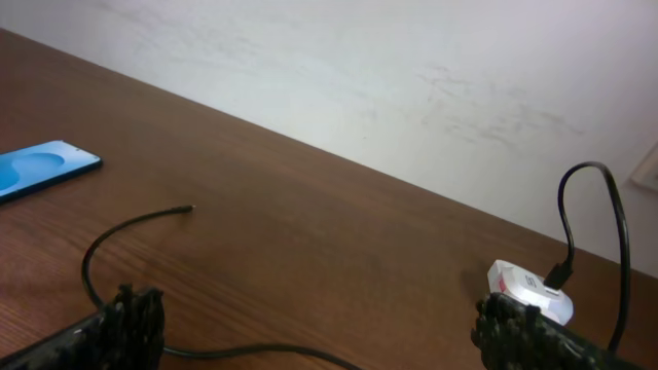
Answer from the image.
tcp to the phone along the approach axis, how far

Approx. 10.7 inches.

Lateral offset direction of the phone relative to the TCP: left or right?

Left.

